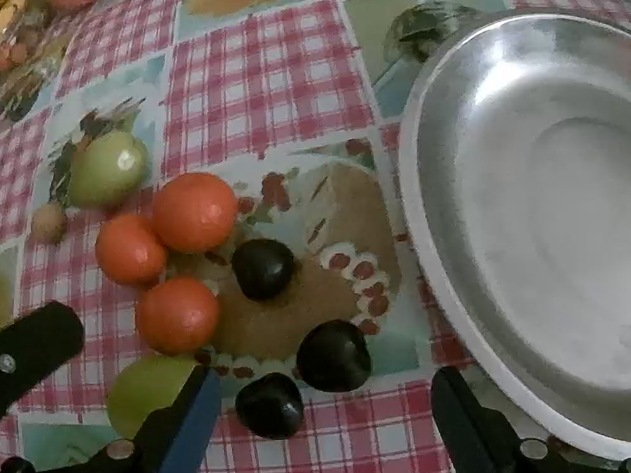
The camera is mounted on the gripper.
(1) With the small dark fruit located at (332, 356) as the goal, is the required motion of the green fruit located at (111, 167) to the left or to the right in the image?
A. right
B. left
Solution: A
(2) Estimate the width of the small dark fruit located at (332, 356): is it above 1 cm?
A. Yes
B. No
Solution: A
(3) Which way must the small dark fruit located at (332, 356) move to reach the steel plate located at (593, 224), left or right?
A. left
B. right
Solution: B
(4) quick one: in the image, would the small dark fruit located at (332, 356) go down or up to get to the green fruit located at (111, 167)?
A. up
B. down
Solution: A
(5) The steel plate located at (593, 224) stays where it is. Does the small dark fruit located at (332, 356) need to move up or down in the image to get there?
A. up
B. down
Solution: A
